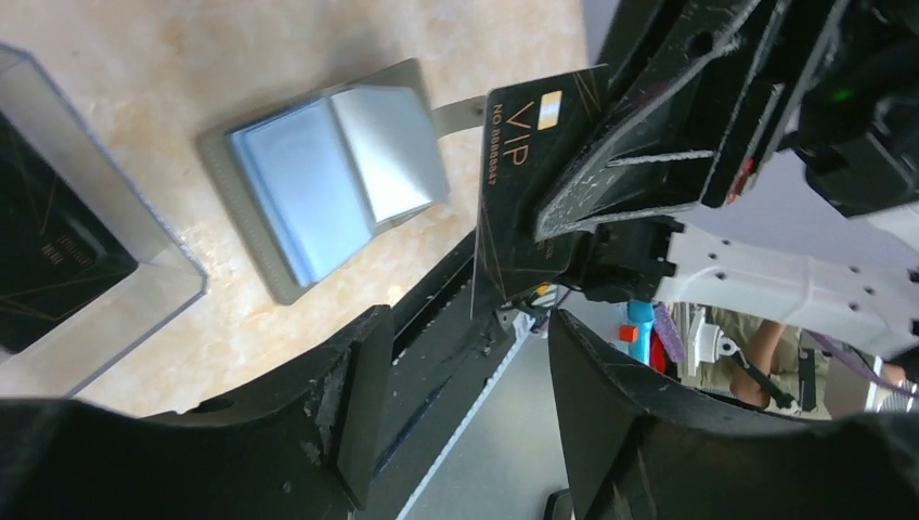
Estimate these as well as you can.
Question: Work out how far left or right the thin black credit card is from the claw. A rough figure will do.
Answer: About 1 in to the right.

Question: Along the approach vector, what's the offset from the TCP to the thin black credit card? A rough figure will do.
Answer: 2 in more.

